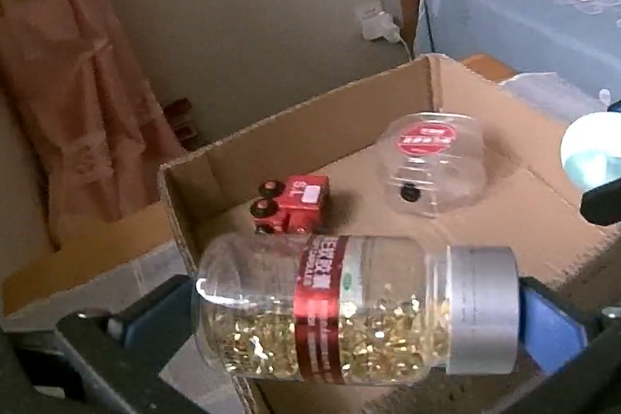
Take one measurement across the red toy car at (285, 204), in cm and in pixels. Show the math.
Physical size: about 5.1 cm
Edge pixels: (251, 205), (325, 203)
Size in pixels = sqrt((325 - 251)^2 + (205 - 203)^2) = 74 px
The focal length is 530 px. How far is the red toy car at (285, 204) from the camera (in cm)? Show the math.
Depth = focal length * physical size / size in pixels = 530 * 5.1 / 74 = 36.5 cm
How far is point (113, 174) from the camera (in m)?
0.812
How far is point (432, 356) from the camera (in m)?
0.120
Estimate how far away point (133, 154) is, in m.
0.859
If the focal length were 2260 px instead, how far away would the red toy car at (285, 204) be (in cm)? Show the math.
Depth = focal length * physical size / size in pixels = 2260 * 5.1 / 74 = 155.8 cm
